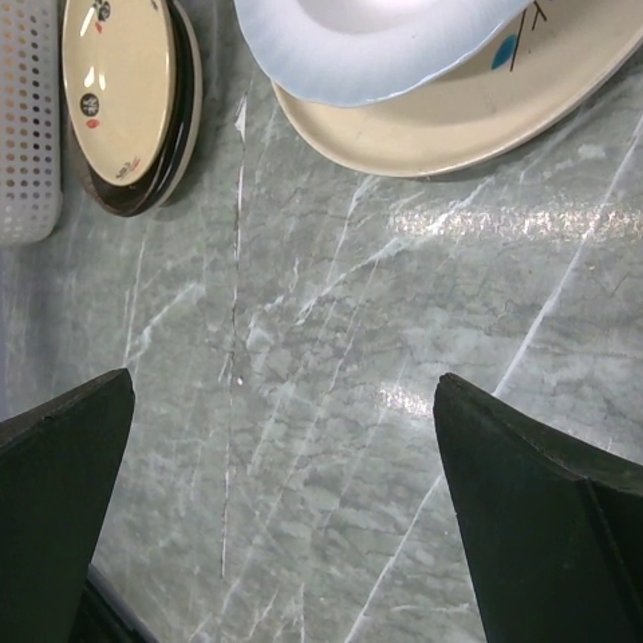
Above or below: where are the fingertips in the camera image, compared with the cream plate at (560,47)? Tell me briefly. The fingertips appear below the cream plate at (560,47) in the camera image.
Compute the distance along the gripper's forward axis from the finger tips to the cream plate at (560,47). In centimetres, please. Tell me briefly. 10.8 centimetres from the fingertips.
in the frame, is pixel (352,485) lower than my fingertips Yes.
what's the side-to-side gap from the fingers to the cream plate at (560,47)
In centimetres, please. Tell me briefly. 9.6 centimetres to the right.
